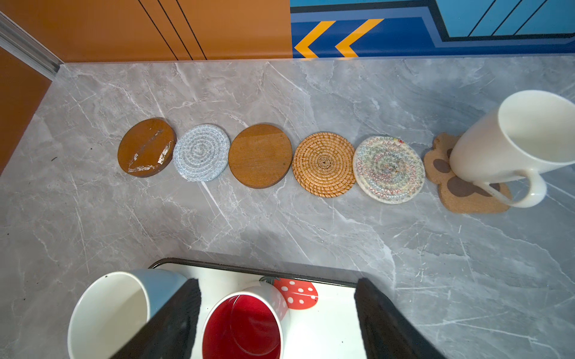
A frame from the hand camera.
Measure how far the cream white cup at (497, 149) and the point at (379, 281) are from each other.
199 mm
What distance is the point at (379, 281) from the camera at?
272 mm
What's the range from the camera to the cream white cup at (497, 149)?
219 mm
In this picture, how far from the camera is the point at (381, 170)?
312 mm
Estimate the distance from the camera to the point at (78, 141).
409 mm
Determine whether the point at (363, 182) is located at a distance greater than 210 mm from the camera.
yep
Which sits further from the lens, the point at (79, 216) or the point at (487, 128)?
the point at (79, 216)
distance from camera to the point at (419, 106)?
349 mm
